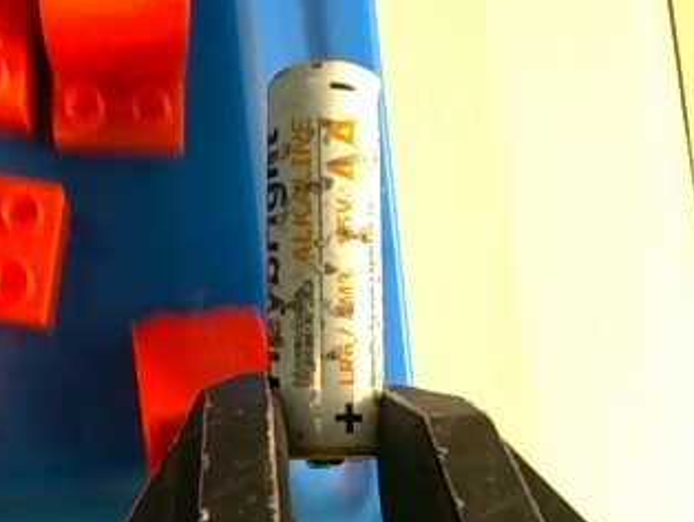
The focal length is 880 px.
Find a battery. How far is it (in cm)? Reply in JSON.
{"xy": [326, 133], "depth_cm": 10.9}
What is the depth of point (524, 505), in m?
0.075
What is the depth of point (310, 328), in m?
0.107
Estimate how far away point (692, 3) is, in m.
0.235
